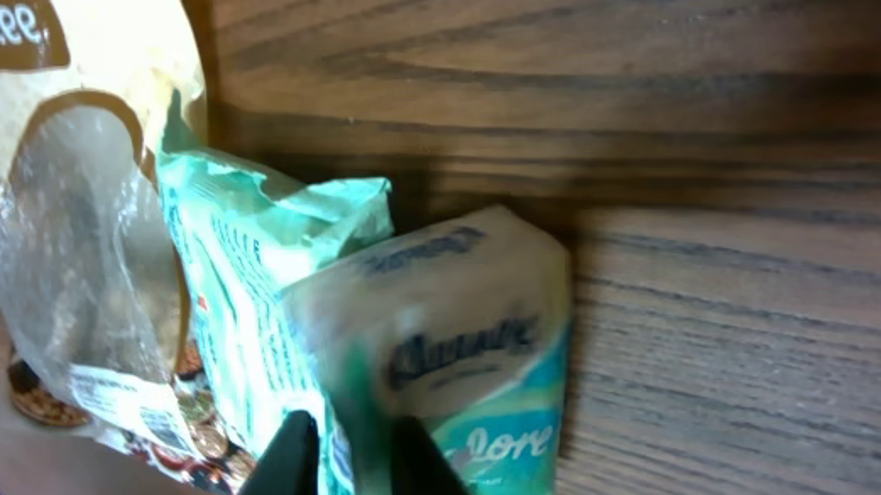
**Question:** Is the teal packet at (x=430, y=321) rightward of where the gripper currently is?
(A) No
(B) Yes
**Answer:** (B)

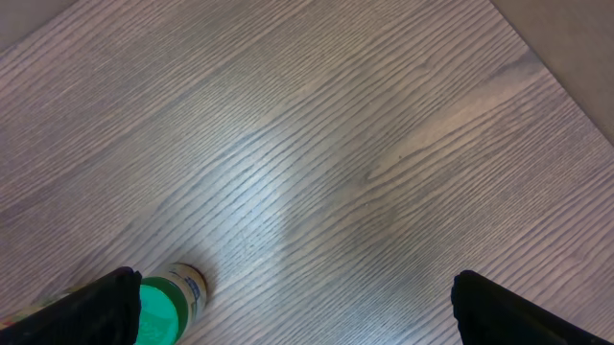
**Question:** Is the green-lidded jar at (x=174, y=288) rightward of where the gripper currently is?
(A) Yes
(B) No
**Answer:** (B)

